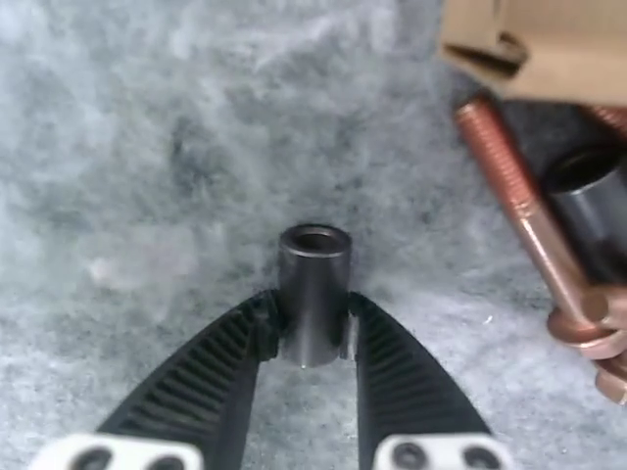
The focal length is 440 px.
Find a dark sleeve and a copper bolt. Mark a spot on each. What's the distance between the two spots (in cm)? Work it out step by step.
Dark sleeve: pixel (313, 290), depth ≈ 11.2 cm
Copper bolt: pixel (519, 220), depth ≈ 11.0 cm
Offset across the image ≈ 5.4 cm
Depth offset = 11.2 − 11.0 = 0.2 cm
Straight-line distance = √(offset across the image² + depth offset²) = √(5.4² + 0.2²) = 5.4 cm
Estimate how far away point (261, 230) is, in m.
0.126
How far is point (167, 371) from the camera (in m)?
0.095
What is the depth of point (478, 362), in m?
0.136
